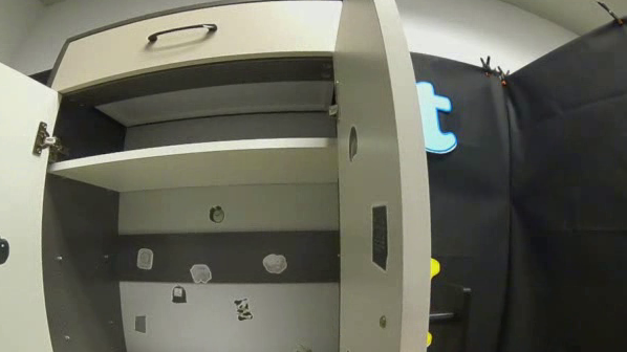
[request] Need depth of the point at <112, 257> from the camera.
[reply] 62.7cm
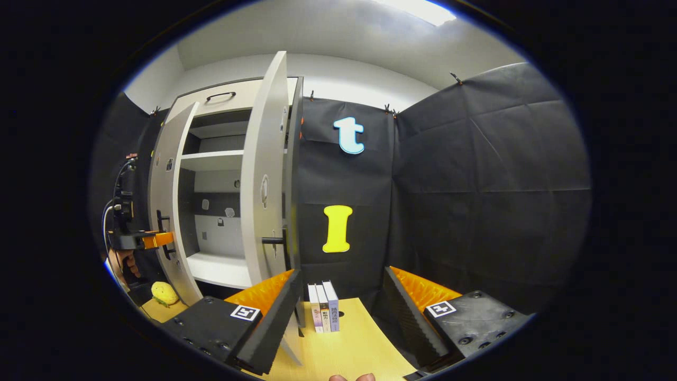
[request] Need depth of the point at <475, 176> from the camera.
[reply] 53.8cm
